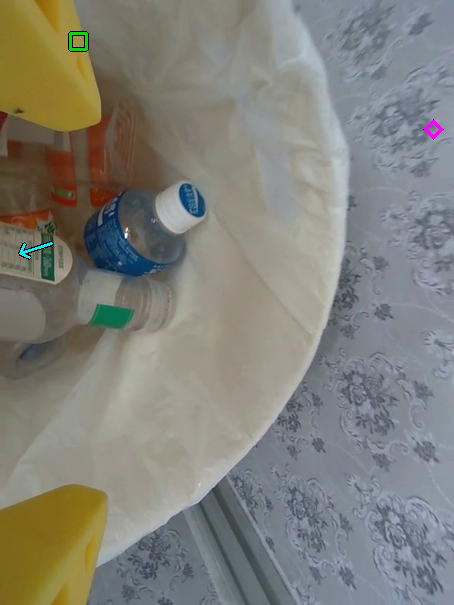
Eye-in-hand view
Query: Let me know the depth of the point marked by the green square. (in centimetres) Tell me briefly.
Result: Estimated at 7.7 cm.
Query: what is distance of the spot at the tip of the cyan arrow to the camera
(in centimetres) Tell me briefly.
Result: Roughly 20.9 cm.
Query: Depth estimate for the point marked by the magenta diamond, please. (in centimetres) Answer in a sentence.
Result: The camera is 22.2 cm from the point marked by the magenta diamond.
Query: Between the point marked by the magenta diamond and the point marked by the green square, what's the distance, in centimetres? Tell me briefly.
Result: 22.0 cm or so.
